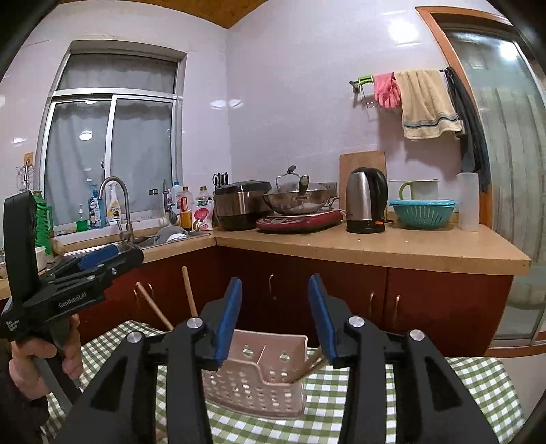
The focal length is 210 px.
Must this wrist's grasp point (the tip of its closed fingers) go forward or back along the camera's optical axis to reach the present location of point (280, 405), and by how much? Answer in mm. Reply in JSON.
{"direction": "forward", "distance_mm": 96}

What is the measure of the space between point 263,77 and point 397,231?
55.68 inches

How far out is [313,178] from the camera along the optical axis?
1.19m

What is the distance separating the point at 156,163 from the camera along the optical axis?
134.1 cm

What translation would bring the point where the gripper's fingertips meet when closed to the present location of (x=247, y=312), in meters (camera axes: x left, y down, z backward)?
(0.118, 0.319, -0.738)

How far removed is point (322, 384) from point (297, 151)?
47.38 inches

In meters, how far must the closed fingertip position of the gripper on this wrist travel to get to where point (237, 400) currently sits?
0.26

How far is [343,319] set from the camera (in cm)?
8.2

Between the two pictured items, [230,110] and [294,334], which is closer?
[294,334]

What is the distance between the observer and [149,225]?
3.820 ft

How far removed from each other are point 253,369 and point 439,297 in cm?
45.7

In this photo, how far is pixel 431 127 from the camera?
25.15 inches

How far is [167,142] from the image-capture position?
1.39 meters

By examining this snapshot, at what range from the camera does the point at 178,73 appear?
1.27m

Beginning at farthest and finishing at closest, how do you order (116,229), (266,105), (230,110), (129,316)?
(230,110)
(266,105)
(116,229)
(129,316)

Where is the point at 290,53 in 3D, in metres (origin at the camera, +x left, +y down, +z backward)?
(-0.111, -1.255, -1.084)

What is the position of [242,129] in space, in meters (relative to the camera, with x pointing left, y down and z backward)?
(0.255, -0.800, -1.502)

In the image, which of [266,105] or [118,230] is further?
[266,105]

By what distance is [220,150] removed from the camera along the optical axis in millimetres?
1574

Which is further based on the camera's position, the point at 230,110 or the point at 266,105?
the point at 230,110

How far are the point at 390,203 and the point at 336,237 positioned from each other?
0.27m

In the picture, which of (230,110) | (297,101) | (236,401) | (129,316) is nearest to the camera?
(236,401)

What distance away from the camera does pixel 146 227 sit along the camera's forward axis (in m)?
1.14

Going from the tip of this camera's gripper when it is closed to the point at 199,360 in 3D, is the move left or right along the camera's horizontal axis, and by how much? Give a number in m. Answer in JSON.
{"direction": "left", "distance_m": 0.028}

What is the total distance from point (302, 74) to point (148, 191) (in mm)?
1273

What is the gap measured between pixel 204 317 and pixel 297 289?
60.8 cm

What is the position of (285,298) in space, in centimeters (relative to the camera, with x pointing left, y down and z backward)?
(-3.9, 23.4, -70.3)
